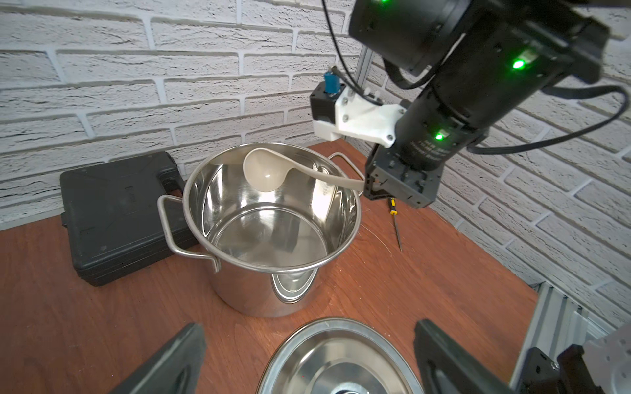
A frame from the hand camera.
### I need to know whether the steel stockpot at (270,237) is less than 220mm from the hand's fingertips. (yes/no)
no

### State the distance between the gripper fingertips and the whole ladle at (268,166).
roughly 36.4cm

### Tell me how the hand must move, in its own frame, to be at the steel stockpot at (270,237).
left 8.4cm / down 18.2cm / forward 32.1cm

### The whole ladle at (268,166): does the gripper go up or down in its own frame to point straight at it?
down

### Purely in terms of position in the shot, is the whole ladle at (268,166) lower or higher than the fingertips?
higher

